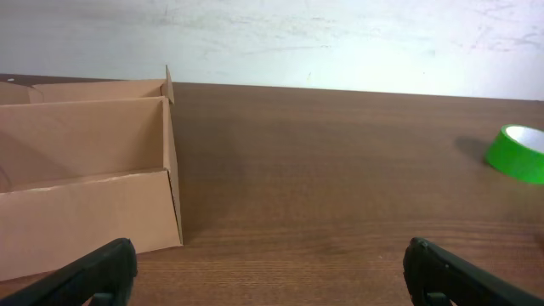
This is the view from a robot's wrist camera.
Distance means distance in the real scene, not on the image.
Euclidean the point at (454, 49)–the point at (95, 57):
770mm
sensor-to-point at (210, 80) distance:
609mm
closest between the point at (95, 57) and the point at (526, 82):
the point at (95, 57)
distance the point at (195, 206) to the point at (484, 162):
452mm
camera range to the point at (484, 162):
443mm
farther from camera (the point at (195, 206) vs the point at (454, 49)):
the point at (454, 49)
the point at (247, 45) distance from lens:
571mm
